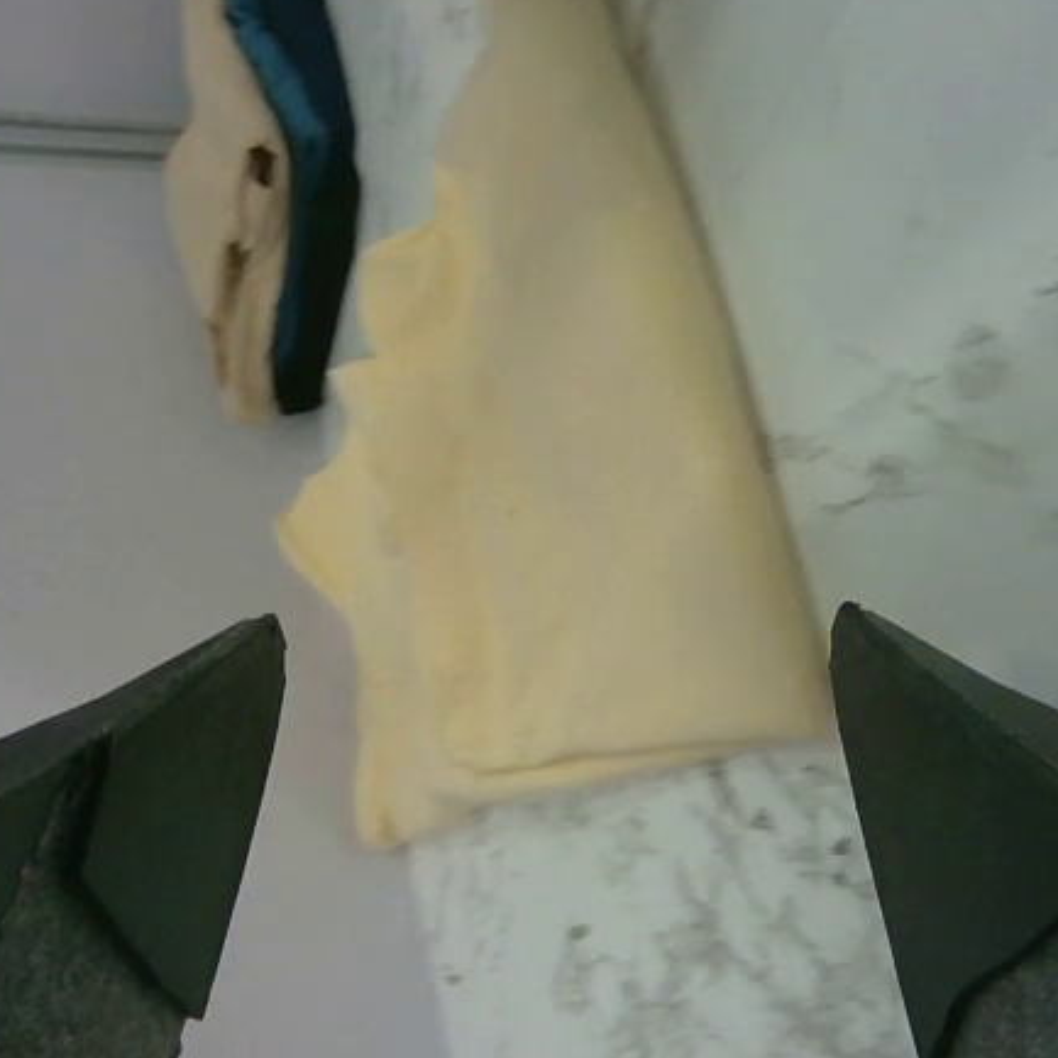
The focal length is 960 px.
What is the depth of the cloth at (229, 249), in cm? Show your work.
True size ≈ 24.8 cm
Edges: (229, 28), (229, 414)
Size in the image = 414 - 28 = 386 px
Depth = focal length * true size / size in the image = 960 * 24.8 / 386 = 61.7 cm
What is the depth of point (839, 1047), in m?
0.217
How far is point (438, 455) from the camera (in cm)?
36.6
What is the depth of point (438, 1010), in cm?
56.5
